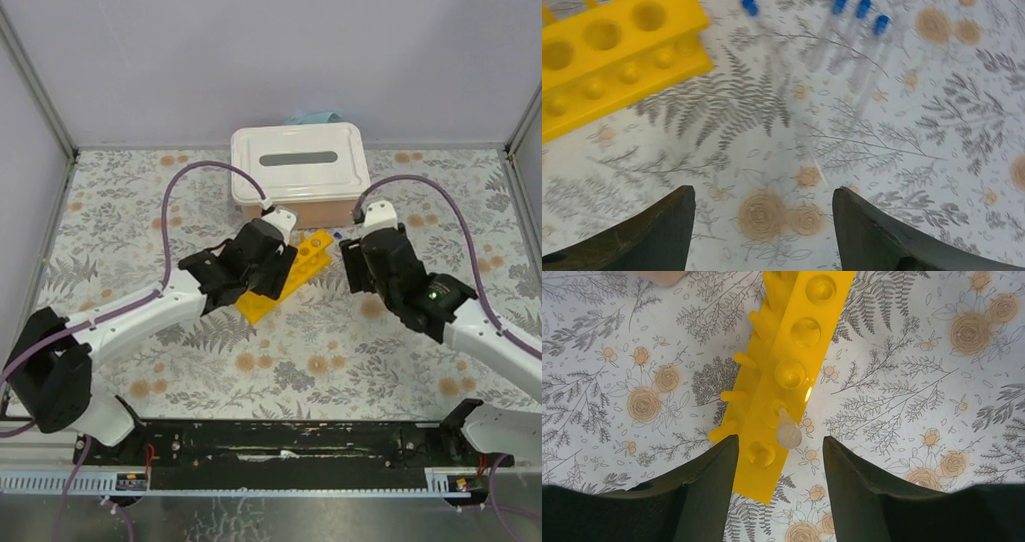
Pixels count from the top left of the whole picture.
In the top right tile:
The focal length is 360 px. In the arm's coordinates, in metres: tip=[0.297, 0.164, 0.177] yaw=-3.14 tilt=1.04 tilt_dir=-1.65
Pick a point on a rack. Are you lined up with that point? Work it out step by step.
Rack: pixel (562, 57)
Spot straight below the gripper: (740, 201)
Gap right in the image ≈ -0.122 m
Gap up in the image ≈ 0.091 m
Image right, in the arm's axes = (cos(yaw), sin(yaw)) = (cos(-3.14), sin(-3.14)) = (-1.000, -0.002)
Image up, in the arm's axes = (-sin(yaw), cos(yaw)) = (0.002, -1.000)
Move = gap right × image right + gap up × image up = -0.122 × (-1.000, -0.002) + 0.091 × (0.002, -1.000) = (0.122, -0.091) m
Target = tip + move = (0.297, 0.164) + (0.122, -0.091) = (0.419, 0.073) m
Length of the move = √(0.122² + (-0.091)²) = 0.152 m
Lined up (within 0.02 m)? 0.152 ≥ 0.02, so no
